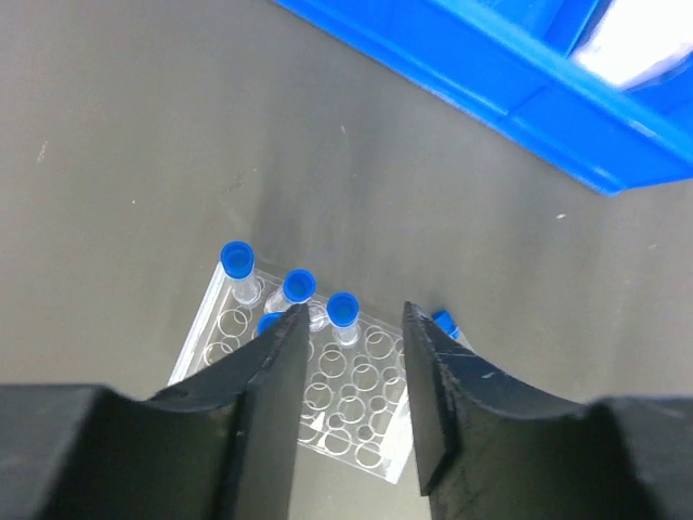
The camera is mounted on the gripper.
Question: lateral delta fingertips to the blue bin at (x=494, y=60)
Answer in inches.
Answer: 2.5 in to the right, roughly.

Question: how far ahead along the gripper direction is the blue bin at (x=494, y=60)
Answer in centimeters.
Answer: Around 11.6 cm to go.

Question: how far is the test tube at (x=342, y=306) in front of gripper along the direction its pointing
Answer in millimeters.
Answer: 13 mm along the approach axis.

